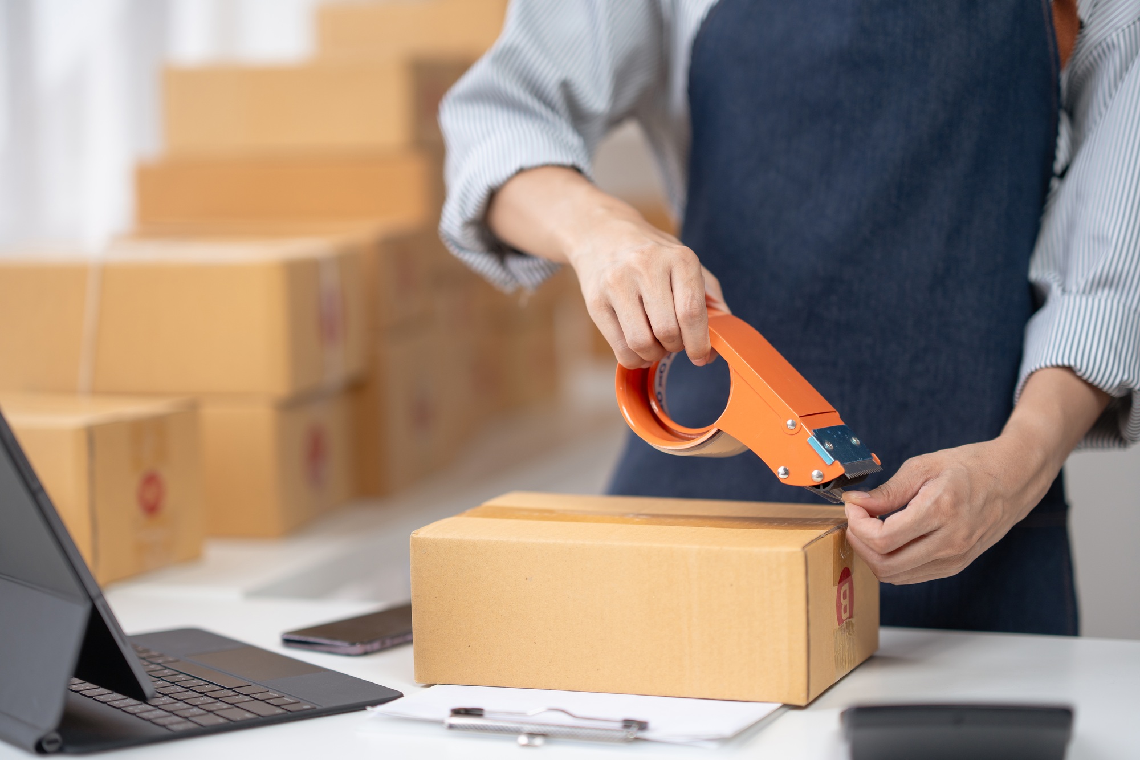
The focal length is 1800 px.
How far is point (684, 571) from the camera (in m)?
0.99
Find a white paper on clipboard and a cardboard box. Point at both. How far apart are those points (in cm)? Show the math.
White paper on clipboard: pixel (594, 705), depth ~ 99.0 cm
Cardboard box: pixel (640, 596), depth ~ 100.2 cm
Offset across the image ~ 6.4 cm
Depth offset = 100.2 - 99.0 = 1.2 cm
Straight-line distance = sqrt(offset across the image**2 + depth offset**2) = sqrt(6.4**2 + 1.2**2) = 6.5 cm
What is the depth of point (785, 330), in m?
1.29
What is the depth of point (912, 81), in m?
1.25
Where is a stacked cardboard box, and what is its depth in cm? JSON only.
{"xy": [296, 145], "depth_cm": 212.5}
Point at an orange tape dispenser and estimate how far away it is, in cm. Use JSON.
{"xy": [752, 414], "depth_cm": 103.4}
